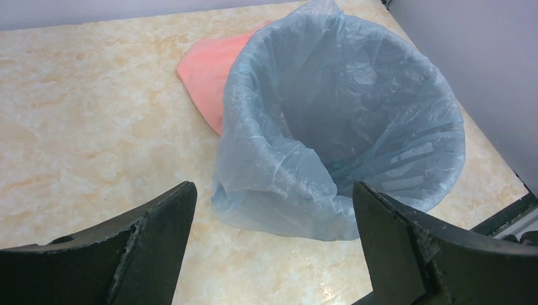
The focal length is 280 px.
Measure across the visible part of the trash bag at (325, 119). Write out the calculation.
True size ≈ 25.0 cm
Opposite edges: (224, 107), (464, 137)
Size in the image = √((464 − 224)² + (137 − 107)²) = 242 px
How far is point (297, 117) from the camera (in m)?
0.459
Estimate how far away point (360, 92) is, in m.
0.387
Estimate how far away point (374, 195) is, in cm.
12.5
